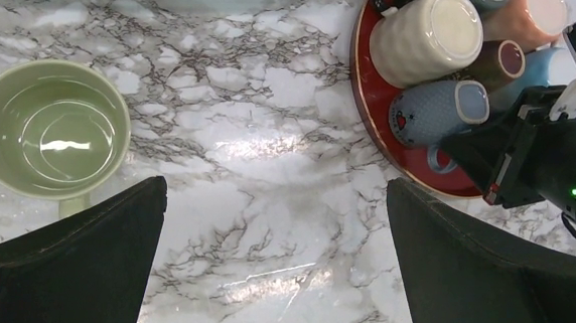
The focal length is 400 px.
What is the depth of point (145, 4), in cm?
35.7
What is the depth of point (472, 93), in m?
0.38
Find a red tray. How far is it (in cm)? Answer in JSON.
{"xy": [375, 95], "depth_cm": 44.4}
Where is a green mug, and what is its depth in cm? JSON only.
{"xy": [50, 125], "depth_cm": 31.0}
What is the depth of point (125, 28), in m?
0.35
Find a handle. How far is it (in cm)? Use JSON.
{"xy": [433, 150], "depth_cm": 43.1}
